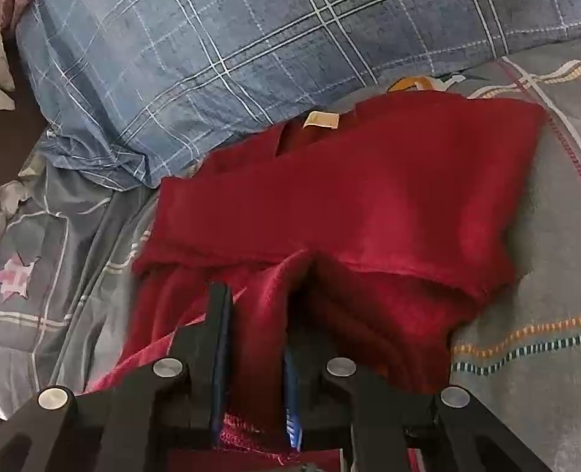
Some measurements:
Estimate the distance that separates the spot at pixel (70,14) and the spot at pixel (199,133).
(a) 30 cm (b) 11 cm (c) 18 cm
a
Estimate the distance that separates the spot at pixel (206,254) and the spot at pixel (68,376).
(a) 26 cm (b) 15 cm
a
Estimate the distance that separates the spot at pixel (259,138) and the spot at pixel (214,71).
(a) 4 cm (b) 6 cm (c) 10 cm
c
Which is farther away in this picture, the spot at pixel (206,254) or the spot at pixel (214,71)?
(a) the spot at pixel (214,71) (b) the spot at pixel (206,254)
a
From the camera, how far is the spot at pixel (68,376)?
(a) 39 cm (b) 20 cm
a
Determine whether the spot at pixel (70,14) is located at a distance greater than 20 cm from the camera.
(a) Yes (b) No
a
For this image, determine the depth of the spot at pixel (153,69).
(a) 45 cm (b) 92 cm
a
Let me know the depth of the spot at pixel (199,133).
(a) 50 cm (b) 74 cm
a
